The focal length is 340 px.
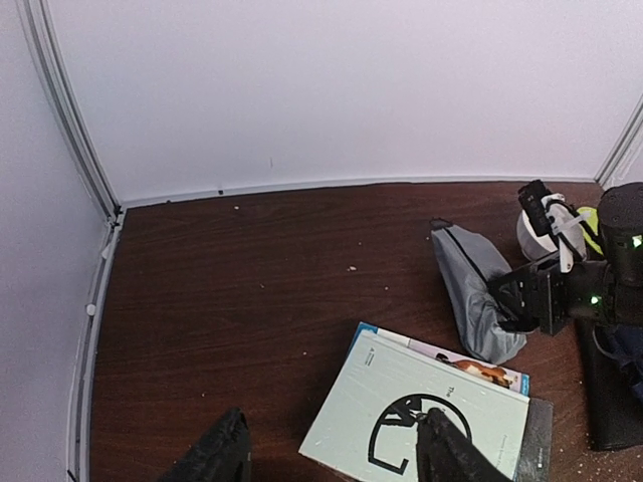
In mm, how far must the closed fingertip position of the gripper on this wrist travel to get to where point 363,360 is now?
257

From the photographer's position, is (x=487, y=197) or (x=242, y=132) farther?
(x=487, y=197)

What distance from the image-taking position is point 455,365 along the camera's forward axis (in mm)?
356

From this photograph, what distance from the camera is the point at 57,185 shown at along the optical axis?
37.7cm

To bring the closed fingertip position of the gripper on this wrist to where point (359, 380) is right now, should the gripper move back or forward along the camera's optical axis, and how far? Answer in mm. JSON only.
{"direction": "forward", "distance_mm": 233}

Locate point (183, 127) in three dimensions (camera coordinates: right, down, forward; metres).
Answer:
(-0.229, -0.194, 0.470)

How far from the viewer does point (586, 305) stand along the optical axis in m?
0.24

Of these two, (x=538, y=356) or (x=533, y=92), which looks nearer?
(x=538, y=356)

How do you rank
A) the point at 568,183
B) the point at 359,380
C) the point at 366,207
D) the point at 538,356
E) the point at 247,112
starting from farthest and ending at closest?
the point at 568,183 → the point at 366,207 → the point at 247,112 → the point at 538,356 → the point at 359,380

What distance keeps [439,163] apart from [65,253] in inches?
26.20

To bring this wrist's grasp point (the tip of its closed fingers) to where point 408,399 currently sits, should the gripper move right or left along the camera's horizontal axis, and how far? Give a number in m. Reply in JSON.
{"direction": "right", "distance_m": 0.079}

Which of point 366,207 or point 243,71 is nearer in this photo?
point 243,71

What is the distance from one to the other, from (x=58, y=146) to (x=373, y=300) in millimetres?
517

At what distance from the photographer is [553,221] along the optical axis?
0.912ft

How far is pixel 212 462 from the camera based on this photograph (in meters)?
0.06

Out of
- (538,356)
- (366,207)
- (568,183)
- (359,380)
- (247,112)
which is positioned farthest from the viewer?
(568,183)

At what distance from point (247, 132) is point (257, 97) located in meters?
0.06

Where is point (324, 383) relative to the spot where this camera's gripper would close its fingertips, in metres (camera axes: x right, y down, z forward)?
(-0.008, 0.098, 0.276)

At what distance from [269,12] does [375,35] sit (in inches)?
5.99

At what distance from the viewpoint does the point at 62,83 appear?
0.34 meters

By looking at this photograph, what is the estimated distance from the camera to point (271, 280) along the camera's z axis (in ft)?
1.49

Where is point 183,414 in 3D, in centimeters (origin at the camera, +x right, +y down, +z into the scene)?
(-16.6, 18.5, 32.9)

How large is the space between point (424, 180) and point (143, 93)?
0.51 metres

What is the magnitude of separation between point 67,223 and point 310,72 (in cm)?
43.0

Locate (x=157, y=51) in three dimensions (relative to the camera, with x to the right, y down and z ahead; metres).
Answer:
(-0.238, -0.275, 0.368)

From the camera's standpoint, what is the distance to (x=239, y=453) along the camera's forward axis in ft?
0.28

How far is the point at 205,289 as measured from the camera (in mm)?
437
